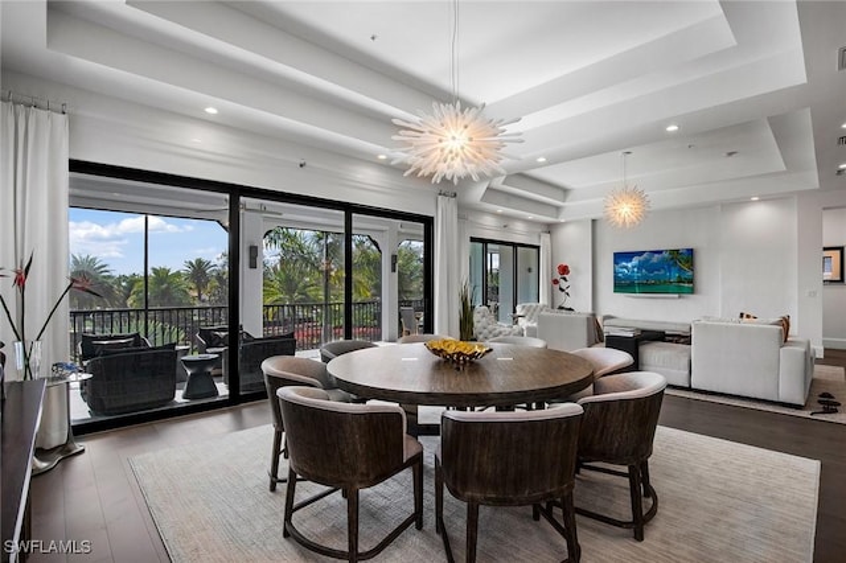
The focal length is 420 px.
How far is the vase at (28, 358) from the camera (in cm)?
290.0
